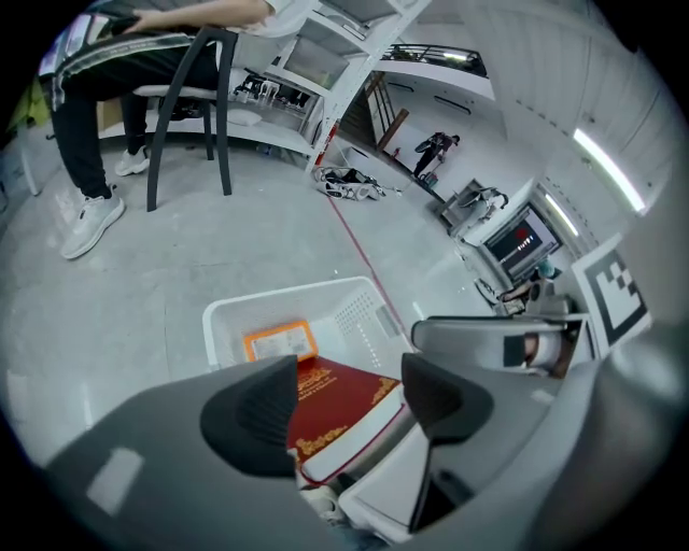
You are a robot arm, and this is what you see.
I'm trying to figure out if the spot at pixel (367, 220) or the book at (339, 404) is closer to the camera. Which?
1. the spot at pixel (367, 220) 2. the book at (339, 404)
2
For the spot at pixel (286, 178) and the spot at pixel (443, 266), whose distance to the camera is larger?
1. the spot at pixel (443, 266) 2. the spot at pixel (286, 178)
1
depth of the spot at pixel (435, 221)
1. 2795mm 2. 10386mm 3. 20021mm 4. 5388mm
1
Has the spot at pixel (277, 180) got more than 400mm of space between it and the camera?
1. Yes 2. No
1
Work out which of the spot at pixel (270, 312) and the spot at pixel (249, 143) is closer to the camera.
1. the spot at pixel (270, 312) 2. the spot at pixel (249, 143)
1
